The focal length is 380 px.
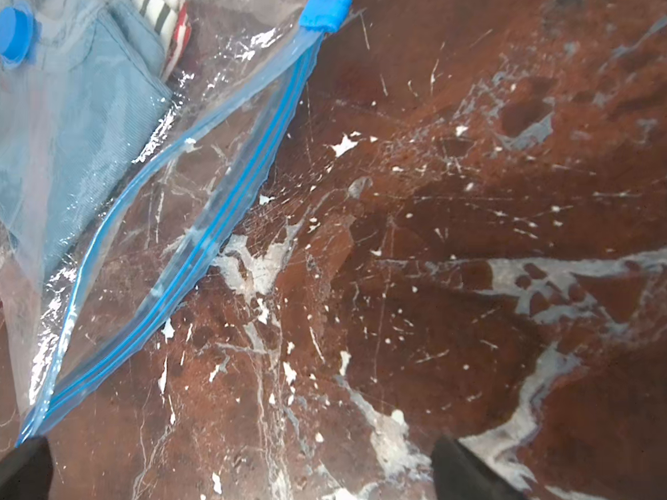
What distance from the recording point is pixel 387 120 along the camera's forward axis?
0.200 meters

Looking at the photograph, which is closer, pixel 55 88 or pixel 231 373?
pixel 231 373

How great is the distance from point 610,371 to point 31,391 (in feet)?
1.096

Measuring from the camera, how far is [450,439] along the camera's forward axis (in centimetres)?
10.0

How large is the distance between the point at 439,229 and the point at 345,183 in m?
0.048

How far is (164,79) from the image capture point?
23.4cm

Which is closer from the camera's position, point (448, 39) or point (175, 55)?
point (448, 39)

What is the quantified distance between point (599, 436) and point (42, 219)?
0.319m

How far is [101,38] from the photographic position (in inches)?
8.89

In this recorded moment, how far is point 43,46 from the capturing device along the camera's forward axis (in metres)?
0.247

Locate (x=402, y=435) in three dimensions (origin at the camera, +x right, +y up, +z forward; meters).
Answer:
(0.026, -0.071, 0.175)

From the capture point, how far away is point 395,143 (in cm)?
19.7

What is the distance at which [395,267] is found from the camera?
188 mm

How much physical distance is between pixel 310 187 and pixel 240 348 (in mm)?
89

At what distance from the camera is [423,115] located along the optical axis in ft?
0.641

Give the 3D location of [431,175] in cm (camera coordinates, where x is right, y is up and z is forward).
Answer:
(4.1, 3.2, 19.0)

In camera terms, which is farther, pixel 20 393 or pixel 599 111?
pixel 20 393

